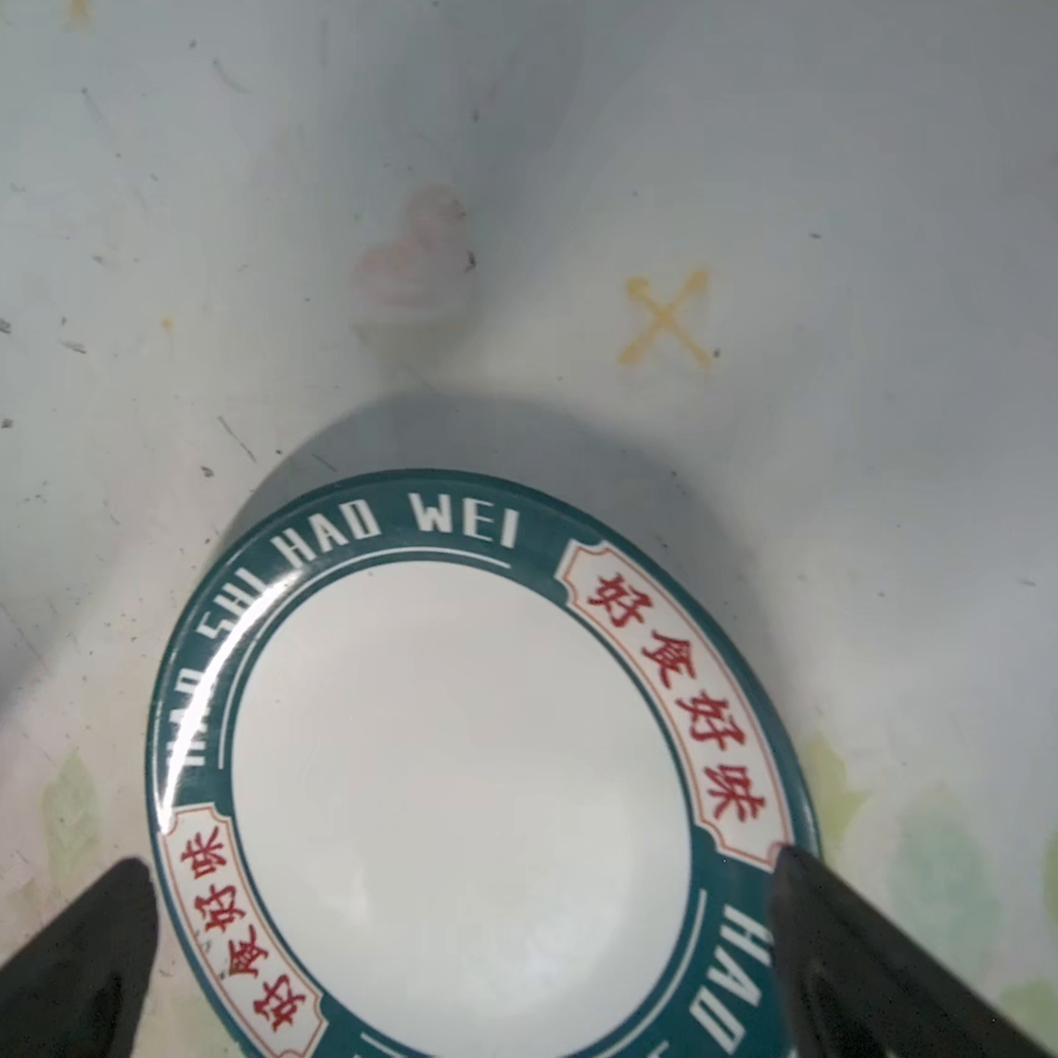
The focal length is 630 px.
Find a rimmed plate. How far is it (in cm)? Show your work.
Pixel: (477, 793)
Opposite edges: (147, 764), (796, 764)
Size in the image = 796 - 147 = 649 px
Actual size ≈ 17.6 cm
Depth = focal length × actual size / size in the image = 630 × 17.6 / 649 = 17.1 cm
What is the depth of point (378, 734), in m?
0.18
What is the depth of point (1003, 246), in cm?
12.6
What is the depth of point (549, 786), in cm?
16.6
